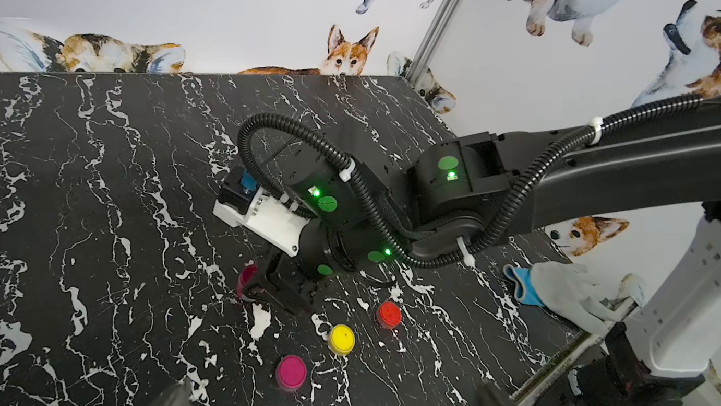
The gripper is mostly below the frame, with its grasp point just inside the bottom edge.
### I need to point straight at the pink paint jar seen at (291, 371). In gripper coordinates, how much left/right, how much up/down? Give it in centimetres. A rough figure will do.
Left 5 cm, down 24 cm

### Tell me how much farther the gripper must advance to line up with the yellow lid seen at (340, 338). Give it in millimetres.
254 mm

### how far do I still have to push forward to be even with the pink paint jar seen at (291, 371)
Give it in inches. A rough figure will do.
8 in

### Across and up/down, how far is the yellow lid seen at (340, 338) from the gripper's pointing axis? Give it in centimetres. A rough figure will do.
Right 1 cm, down 25 cm

